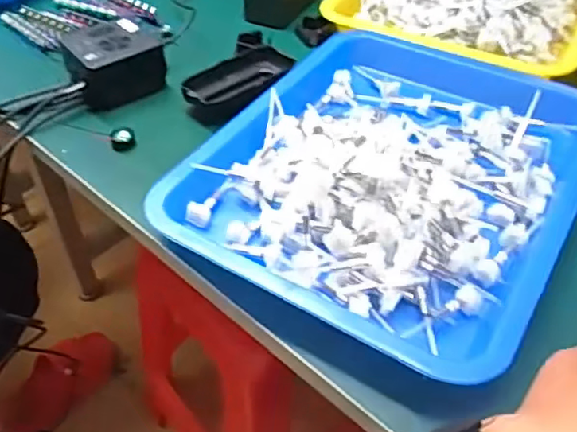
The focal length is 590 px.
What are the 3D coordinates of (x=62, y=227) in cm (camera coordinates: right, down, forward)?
(-46.6, 2.3, 120.2)

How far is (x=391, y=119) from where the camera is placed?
1.666ft

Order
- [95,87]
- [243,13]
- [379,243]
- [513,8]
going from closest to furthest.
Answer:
[379,243] → [95,87] → [513,8] → [243,13]

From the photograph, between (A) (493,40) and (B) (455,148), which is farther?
(A) (493,40)

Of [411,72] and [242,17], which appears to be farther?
[242,17]

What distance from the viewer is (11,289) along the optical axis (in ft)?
2.652

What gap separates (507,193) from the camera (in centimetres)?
44.7

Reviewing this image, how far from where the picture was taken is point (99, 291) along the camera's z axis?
1270 millimetres

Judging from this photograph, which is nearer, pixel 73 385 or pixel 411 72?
pixel 411 72

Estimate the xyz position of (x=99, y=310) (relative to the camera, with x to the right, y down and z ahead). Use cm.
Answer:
(-43.9, 22.0, 136.1)

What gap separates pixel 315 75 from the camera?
22.07 inches

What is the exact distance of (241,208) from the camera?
1.487ft

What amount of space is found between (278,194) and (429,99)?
177mm

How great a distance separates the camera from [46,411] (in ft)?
3.469

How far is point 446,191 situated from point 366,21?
11.72 inches

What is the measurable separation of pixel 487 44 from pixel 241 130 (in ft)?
0.897

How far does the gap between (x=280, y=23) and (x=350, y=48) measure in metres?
0.109

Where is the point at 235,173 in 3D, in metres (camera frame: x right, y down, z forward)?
(-0.041, -0.033, 0.455)

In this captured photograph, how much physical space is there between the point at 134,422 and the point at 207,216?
1076 millimetres

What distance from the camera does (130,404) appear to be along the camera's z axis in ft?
4.489

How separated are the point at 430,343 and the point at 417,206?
0.096 metres

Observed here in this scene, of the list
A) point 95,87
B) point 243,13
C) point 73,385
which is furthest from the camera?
point 73,385

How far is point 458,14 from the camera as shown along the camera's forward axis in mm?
603
